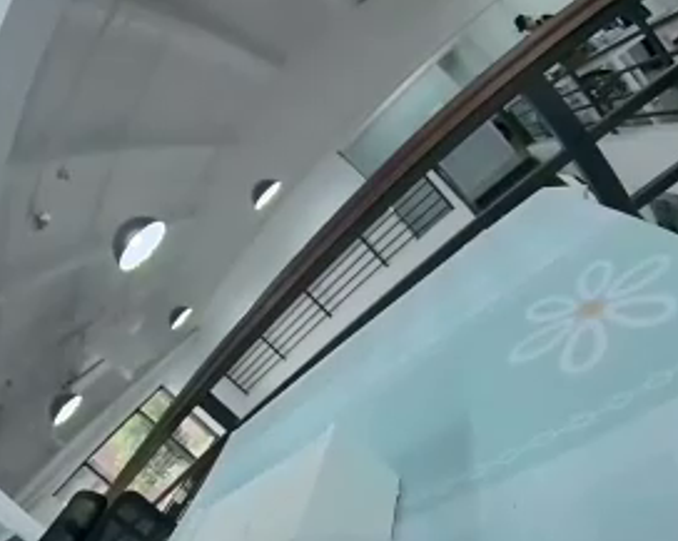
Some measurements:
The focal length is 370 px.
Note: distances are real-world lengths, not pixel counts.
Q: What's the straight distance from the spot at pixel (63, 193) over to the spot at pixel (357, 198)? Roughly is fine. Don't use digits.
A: four hundred thirteen centimetres
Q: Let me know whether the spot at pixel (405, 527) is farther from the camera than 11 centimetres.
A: yes
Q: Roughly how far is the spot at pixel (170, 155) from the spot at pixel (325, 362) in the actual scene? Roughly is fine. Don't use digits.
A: five hundred five centimetres
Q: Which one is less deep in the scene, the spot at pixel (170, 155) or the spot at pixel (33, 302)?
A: the spot at pixel (33, 302)
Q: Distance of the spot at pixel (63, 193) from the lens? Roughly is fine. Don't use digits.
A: three hundred sixty-nine centimetres
